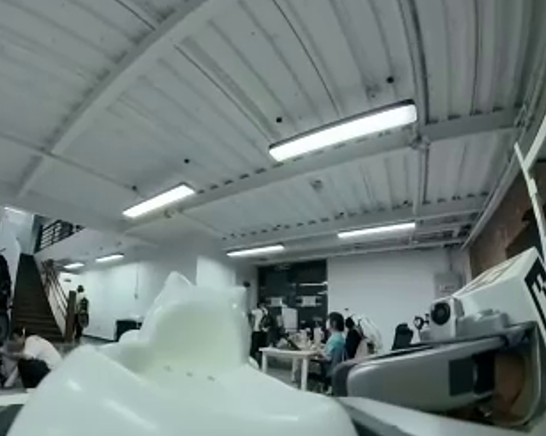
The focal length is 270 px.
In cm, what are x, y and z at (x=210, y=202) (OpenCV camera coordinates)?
(-88.6, -23.5, 383.9)

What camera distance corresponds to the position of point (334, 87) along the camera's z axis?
2.415 metres

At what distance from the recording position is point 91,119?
6.346 ft

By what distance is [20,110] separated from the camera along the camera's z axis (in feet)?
5.923

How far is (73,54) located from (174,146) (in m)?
1.455

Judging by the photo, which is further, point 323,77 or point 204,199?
point 204,199

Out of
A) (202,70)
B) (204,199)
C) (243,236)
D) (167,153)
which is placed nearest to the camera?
(202,70)

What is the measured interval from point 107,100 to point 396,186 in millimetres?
3928

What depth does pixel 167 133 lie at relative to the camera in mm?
2691

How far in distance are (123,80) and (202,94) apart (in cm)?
74.4

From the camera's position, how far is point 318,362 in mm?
3067

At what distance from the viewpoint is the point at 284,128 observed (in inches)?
113.31

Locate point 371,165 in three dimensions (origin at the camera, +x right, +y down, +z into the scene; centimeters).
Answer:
(127.8, -68.8, 365.9)

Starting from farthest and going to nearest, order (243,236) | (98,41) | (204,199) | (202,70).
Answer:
(243,236), (204,199), (202,70), (98,41)

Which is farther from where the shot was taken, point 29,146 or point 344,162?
point 344,162

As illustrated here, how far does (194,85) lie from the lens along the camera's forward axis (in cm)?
219.2

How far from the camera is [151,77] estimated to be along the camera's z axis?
2002 millimetres

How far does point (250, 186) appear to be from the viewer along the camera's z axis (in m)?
3.610

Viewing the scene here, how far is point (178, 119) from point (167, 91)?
14.98 inches

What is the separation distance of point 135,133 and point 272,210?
2686mm

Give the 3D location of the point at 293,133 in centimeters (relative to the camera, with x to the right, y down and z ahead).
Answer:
(23.3, -89.0, 296.8)

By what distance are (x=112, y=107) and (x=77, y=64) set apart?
0.563 meters

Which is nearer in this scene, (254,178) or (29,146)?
(29,146)
